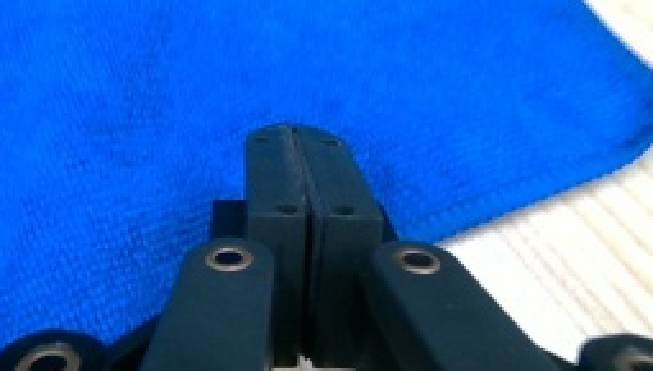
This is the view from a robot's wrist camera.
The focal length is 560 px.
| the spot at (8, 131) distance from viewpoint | 12.0 centimeters |
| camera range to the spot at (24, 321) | 9.3 centimeters |
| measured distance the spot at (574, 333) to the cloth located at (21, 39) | 15.1 centimeters |
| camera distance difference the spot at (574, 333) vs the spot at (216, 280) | 5.8 centimeters |
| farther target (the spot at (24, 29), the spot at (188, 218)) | The spot at (24, 29) |
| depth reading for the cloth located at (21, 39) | 13.8 centimeters |
